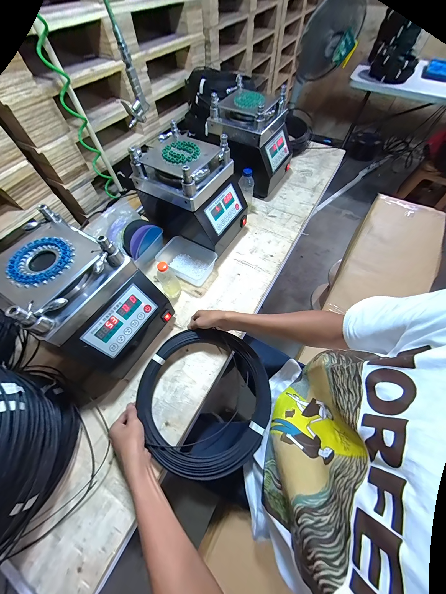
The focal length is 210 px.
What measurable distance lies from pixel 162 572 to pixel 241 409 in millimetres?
989

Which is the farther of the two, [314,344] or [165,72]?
[165,72]

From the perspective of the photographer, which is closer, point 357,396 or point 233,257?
point 357,396

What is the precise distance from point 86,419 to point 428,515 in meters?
0.593

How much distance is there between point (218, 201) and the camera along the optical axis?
0.631 m

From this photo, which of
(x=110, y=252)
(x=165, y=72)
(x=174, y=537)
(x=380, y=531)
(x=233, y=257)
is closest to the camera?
(x=380, y=531)

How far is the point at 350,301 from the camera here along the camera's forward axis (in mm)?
807

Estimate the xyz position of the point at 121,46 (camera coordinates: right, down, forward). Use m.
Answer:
(-0.254, -0.629, 0.515)

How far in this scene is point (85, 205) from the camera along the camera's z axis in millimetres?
916

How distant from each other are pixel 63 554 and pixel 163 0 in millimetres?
1813

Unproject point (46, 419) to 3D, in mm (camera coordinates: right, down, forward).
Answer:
(-341, 236, 396)

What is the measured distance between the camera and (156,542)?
287 millimetres

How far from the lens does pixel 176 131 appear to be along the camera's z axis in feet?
2.073

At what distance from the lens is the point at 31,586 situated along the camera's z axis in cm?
37.6

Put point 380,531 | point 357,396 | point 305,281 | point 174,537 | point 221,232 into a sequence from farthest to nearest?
point 305,281 > point 221,232 > point 174,537 > point 357,396 > point 380,531

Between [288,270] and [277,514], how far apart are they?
155.6cm

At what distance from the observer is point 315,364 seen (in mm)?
354

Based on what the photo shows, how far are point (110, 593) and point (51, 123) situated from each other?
1917 millimetres

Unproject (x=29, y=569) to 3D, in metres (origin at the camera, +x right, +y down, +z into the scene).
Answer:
(-0.361, 0.508, 0.383)

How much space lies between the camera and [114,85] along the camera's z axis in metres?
0.878

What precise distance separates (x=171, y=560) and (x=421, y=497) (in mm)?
324

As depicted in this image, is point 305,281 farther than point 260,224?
Yes

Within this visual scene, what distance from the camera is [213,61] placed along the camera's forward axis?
1.241 m
